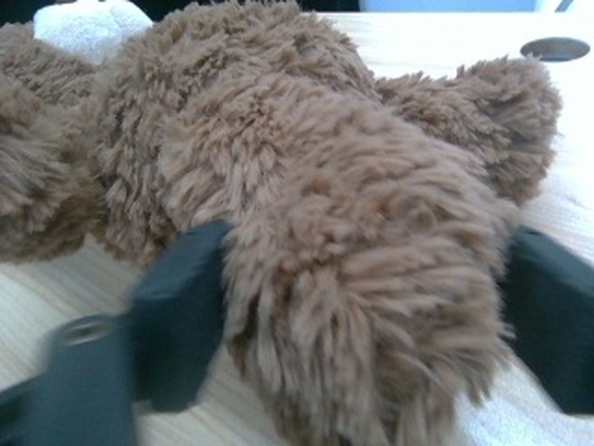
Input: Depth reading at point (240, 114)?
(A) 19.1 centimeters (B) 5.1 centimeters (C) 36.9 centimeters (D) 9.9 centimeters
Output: D
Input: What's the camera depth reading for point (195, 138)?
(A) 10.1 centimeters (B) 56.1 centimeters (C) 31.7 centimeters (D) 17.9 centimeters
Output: A
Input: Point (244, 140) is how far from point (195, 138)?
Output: 1.4 centimeters.
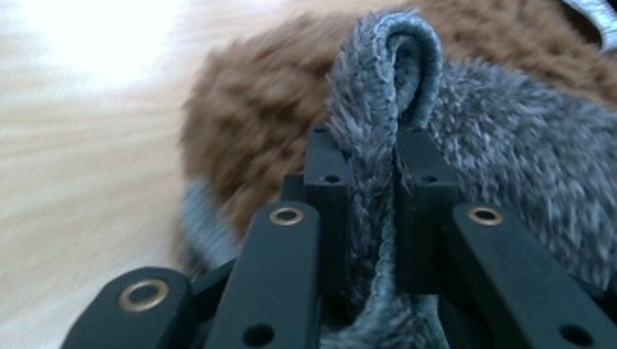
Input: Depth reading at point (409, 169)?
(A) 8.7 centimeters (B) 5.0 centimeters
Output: A
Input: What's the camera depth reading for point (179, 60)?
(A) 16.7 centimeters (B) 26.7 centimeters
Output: B
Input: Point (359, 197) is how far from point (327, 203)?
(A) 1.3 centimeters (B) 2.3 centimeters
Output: A
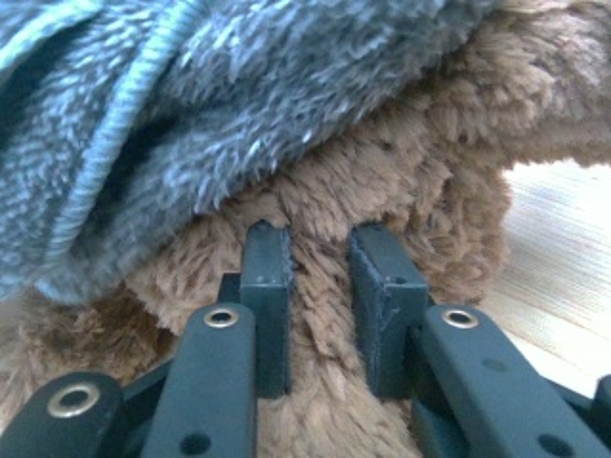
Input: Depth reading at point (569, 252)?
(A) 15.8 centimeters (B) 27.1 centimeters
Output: A
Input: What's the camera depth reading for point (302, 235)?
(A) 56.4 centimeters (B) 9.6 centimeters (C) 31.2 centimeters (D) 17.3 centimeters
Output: B
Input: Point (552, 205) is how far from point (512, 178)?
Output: 2.1 centimeters.
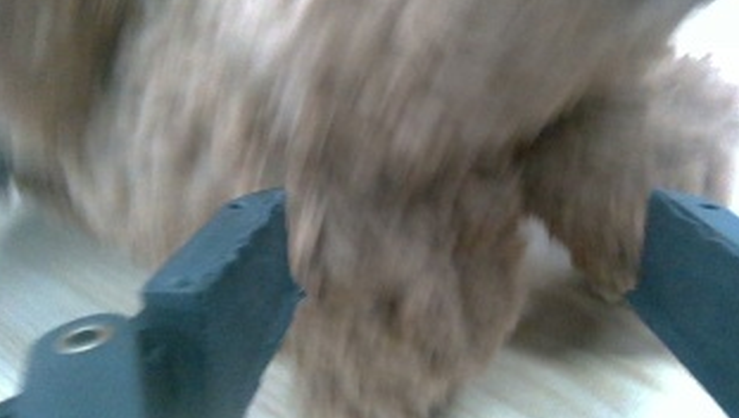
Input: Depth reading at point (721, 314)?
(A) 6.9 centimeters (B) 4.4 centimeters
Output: A
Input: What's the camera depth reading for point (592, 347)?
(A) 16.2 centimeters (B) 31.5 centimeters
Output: A
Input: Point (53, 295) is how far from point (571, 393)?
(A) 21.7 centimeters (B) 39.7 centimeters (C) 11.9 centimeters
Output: A
